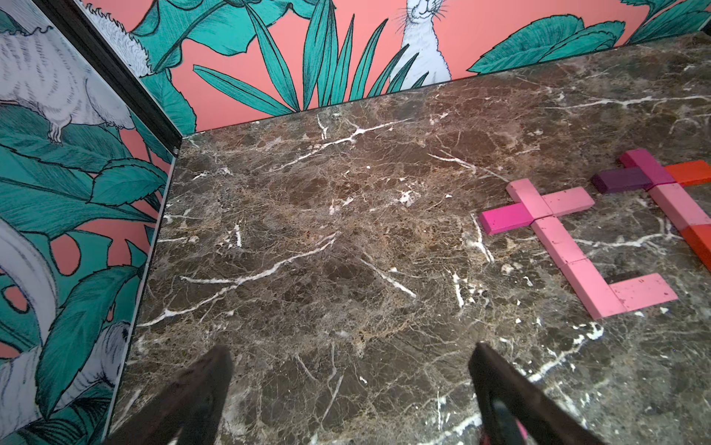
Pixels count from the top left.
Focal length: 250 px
**Question:** how much further forward from the jaw tips to the pink block near x=640, y=292
Give it in cm. Leave out the unit.
**Answer:** 15.0

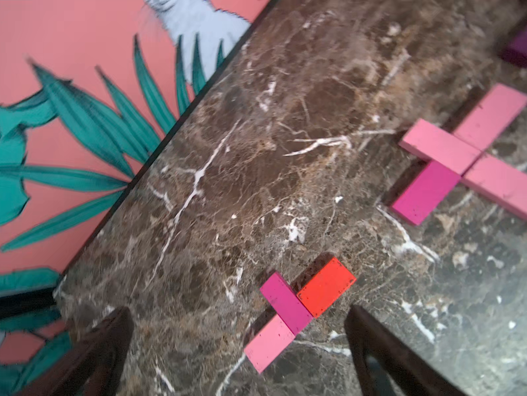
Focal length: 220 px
**Question:** how much further forward from the jaw tips to the scuffed red block near x=334, y=279
Give it in cm. Leave out the unit.
**Answer:** 11.4

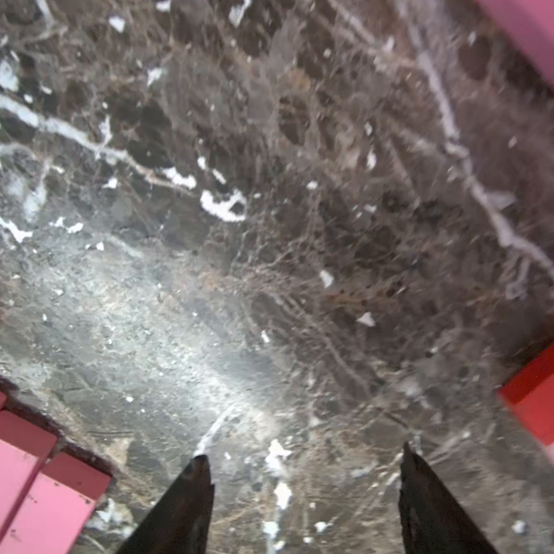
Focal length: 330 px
**Question:** how much further forward from the jaw tips to the long pink block near x=10, y=446
Give it in cm. Leave out the unit.
**Answer:** 3.7

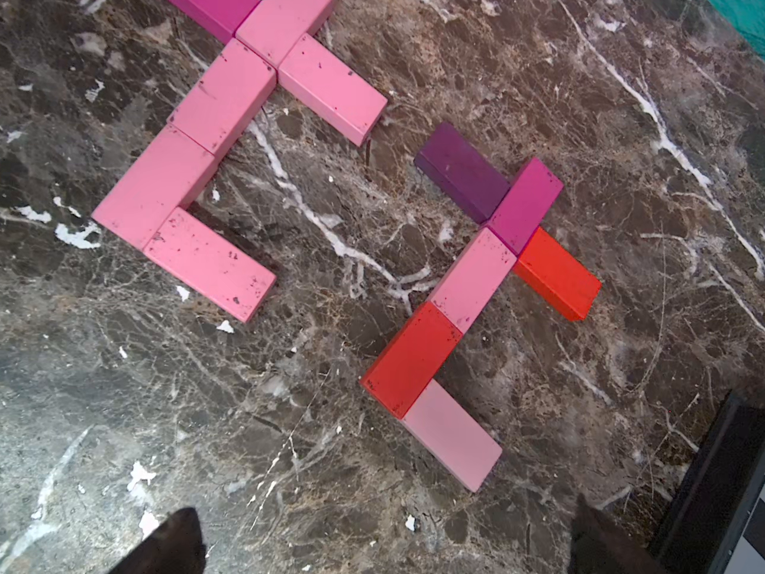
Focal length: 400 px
**Question:** how much further forward from the jaw tips to the pale pink block near x=438, y=421
Give it in cm. Leave out the unit.
**Answer:** 11.6

